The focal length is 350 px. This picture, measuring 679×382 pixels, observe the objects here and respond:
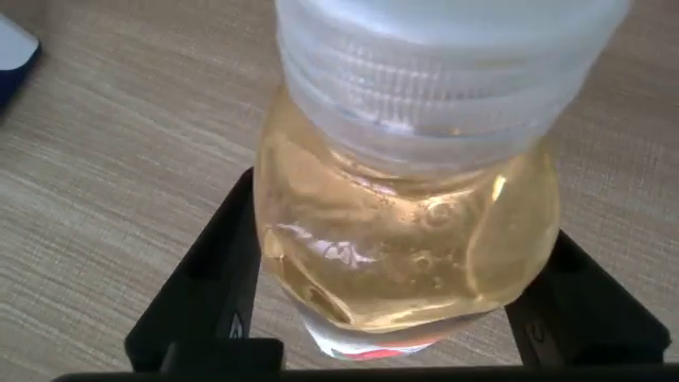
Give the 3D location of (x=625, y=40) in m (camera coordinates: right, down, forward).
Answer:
(0.198, -0.103, 0.236)

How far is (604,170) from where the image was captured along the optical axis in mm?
209

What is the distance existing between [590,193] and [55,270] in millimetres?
322

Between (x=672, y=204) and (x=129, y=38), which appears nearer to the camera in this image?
(x=672, y=204)

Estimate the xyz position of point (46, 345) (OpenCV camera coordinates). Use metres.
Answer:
(-0.163, 0.086, 0.192)

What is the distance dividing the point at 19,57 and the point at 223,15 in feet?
0.439

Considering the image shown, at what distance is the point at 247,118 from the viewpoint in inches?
9.06

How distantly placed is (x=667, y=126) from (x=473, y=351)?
18.8 cm

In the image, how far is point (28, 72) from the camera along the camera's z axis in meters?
0.248

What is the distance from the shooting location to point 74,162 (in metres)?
0.226

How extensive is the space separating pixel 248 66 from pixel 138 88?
0.079 metres

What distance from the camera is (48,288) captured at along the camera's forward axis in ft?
0.660

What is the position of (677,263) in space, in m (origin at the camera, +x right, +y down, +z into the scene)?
(0.190, 0.041, 0.193)

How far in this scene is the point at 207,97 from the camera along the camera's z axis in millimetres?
237

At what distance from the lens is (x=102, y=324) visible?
194 mm

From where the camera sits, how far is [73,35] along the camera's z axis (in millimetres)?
258

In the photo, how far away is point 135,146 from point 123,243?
6.4cm

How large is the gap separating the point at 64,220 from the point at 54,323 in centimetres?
6.1

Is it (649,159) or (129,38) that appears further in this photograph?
(129,38)

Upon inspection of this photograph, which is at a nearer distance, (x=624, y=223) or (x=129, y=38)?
(x=624, y=223)

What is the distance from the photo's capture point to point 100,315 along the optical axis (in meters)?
0.195
